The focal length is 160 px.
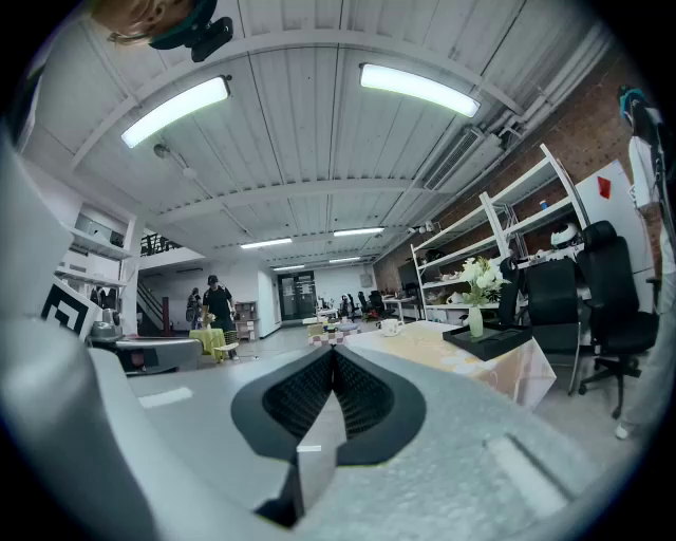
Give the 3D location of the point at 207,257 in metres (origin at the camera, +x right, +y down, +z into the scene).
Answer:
(-4.132, -0.274, 4.423)

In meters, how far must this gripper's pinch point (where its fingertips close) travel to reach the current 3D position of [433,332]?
0.883

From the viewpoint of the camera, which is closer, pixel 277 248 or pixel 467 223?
pixel 467 223

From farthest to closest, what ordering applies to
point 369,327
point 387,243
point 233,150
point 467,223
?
point 387,243
point 369,327
point 467,223
point 233,150

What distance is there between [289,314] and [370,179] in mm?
5257

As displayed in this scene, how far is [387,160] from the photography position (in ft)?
6.727

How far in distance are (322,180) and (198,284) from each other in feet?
18.705

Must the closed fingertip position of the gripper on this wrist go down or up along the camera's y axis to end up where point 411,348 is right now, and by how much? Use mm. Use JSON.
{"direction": "down", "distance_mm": 310}

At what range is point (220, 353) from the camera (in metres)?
2.225

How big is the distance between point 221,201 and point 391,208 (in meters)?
3.436

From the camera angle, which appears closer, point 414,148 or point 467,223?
point 414,148

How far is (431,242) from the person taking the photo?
284.0cm

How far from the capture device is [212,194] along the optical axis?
2099mm

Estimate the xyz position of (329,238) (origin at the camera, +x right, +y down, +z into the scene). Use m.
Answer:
(-0.130, -0.763, 4.375)

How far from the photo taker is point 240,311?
15.786ft

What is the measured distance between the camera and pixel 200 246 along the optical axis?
376.8 cm

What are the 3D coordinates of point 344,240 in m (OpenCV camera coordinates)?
(0.359, -0.817, 5.070)

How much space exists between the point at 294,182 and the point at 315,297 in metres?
4.396

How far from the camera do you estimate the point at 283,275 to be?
6.027m

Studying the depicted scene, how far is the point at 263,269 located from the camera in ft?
18.289

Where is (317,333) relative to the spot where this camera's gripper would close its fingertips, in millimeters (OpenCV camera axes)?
(-188, 759, 1709)

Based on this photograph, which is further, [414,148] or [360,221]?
[360,221]

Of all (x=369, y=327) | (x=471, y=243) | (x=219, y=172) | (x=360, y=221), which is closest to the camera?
(x=219, y=172)

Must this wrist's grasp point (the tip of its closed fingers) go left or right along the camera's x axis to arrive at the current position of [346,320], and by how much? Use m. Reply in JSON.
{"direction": "right", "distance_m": 0.194}

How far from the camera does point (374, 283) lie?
6423 mm

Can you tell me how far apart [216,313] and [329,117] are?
11.282 ft

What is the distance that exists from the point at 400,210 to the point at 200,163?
13.051 ft
